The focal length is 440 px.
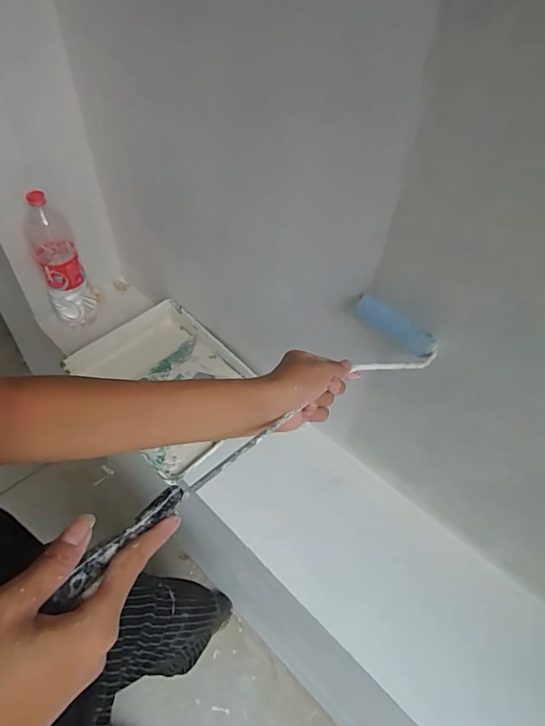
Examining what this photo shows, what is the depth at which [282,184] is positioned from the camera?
28.20 inches

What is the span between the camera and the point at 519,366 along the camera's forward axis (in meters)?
0.527

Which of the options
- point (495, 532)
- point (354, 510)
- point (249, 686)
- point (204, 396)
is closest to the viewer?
point (204, 396)

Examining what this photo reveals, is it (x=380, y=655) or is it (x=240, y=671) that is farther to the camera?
(x=240, y=671)

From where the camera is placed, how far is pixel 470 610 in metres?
0.723

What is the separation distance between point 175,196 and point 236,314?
0.257m

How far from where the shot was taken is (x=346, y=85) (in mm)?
542

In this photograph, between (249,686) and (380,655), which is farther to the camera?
(249,686)

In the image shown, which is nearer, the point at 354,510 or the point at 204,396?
the point at 204,396

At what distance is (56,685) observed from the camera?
20.6 centimetres

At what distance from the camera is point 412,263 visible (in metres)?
0.549

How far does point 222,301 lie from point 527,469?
0.617m

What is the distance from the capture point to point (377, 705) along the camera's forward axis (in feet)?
2.987

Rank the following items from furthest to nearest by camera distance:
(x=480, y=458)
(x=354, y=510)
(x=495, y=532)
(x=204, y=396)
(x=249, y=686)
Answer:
(x=249, y=686) → (x=354, y=510) → (x=495, y=532) → (x=480, y=458) → (x=204, y=396)

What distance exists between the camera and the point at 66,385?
0.371 meters

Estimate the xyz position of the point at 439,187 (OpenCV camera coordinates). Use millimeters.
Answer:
(183, -192, 482)

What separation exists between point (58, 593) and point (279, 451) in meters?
0.655

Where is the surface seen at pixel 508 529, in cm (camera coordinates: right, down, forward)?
(37.6, 26.5, 70.2)

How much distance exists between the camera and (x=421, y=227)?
1.683ft

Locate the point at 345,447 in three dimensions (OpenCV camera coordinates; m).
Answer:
(0.145, 0.168, 0.877)

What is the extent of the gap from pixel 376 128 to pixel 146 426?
476mm

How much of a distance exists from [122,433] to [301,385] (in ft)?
0.533

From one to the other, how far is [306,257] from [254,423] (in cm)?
47.7
